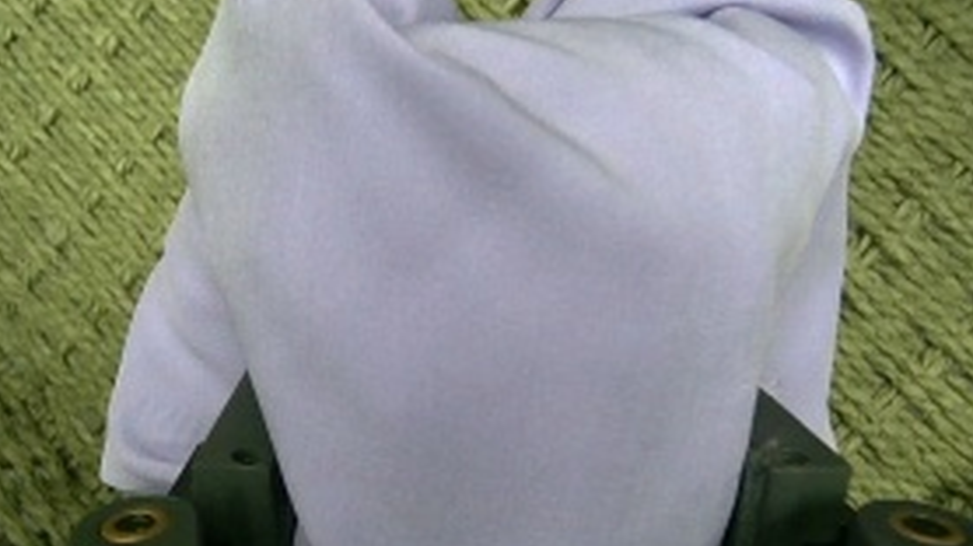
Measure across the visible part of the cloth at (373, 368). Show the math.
True span ≈ 10.8 cm
Opposite edges: (128, 339), (826, 424)
Span in the image = √((826 − 128)² + (424 − 339)²) = 703 px
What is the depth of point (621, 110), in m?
0.070
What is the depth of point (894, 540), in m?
0.067
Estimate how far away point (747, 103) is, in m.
0.076
